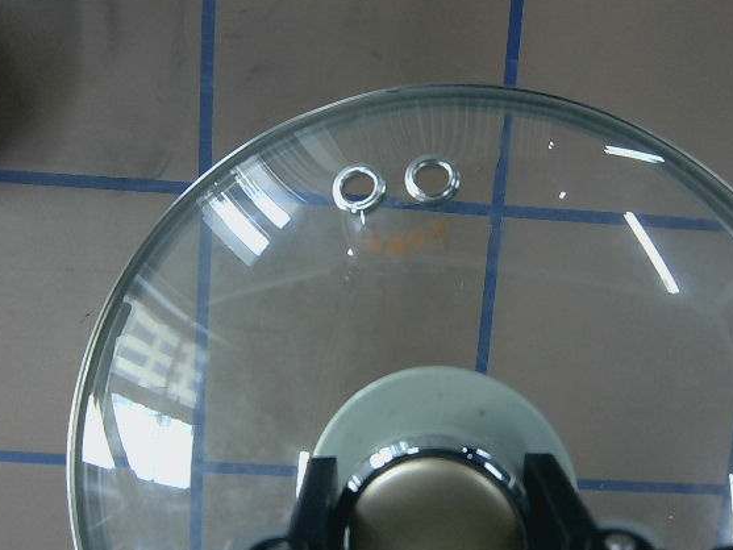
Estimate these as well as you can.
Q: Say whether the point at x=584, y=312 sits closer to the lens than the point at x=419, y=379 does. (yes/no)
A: No.
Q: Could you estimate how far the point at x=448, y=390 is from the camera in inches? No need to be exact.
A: The point at x=448, y=390 is at a depth of 6 inches.
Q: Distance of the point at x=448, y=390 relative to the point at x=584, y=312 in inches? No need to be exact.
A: The point at x=584, y=312 and the point at x=448, y=390 sit about 15 inches from each other.
